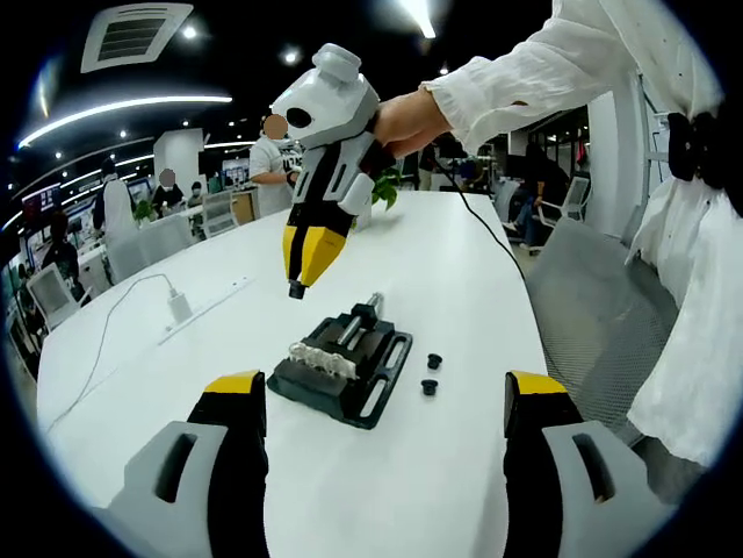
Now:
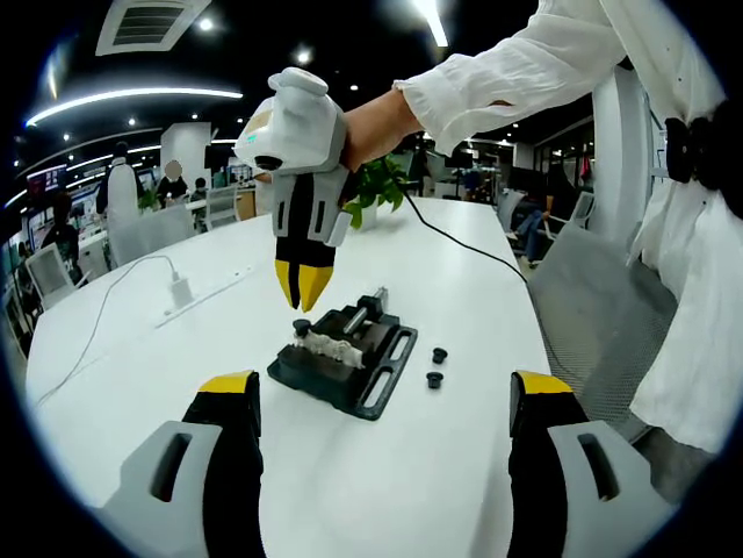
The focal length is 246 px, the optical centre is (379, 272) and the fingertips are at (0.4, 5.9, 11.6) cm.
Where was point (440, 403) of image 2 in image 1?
[435, 411]
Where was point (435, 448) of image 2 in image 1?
[430, 455]
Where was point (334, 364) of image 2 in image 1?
[329, 377]
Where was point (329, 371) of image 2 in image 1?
[323, 384]
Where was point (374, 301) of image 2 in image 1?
[368, 309]
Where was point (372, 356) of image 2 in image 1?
[366, 365]
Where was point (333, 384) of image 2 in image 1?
[329, 396]
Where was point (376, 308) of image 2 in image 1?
[370, 315]
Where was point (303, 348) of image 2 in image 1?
[299, 361]
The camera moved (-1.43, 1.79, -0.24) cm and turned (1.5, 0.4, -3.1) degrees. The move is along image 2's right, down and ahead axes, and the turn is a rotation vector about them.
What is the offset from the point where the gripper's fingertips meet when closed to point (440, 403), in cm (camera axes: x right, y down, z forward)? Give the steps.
Match in image 1: (435, 411)
Lens distortion: too large to triangulate
Depth ≈ 22.7 cm
Right of the camera ≈ 6.5 cm
Down from the camera ≈ 13.8 cm
Offset = (right, down, depth) - fingertips = (6.5, 13.8, 22.7) - (0.4, 5.9, 11.6) = (6.1, 7.9, 11.1) cm
Would closing now pinch that exact spot? no
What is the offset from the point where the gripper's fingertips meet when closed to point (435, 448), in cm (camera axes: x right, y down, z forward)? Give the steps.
Match in image 1: (430, 455)
Lens distortion: too large to triangulate
Depth ≈ 17.6 cm
Right of the camera ≈ 5.1 cm
Down from the camera ≈ 15.8 cm
Offset = (right, down, depth) - fingertips = (5.1, 15.8, 17.6) - (0.4, 5.9, 11.6) = (4.7, 9.9, 6.0) cm
Would closing now pinch that exact spot? no
